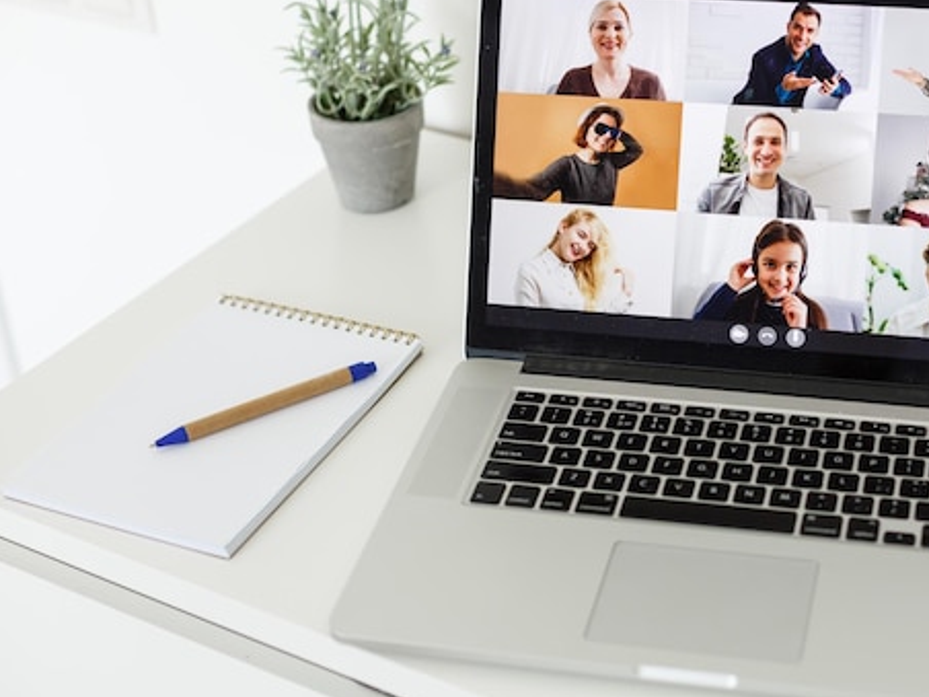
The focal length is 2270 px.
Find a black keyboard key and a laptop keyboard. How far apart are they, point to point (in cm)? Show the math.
Black keyboard key: pixel (710, 515), depth ≈ 116.8 cm
Laptop keyboard: pixel (747, 469), depth ≈ 119.8 cm
Offset in the image plane ≈ 3.0 cm
Depth offset = 119.8 - 116.8 = 3.0 cm
Straight-line distance = sqrt(offset in the image plane^2 + depth offset^2) = sqrt(3.0^2 + 3.0^2) = 4.2 cm
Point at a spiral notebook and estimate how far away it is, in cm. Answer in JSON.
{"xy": [220, 461], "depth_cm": 122.6}
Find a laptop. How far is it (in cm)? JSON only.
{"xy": [782, 399], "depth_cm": 125.9}
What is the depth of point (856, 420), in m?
1.24
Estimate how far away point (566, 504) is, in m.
1.18
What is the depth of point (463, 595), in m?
1.12
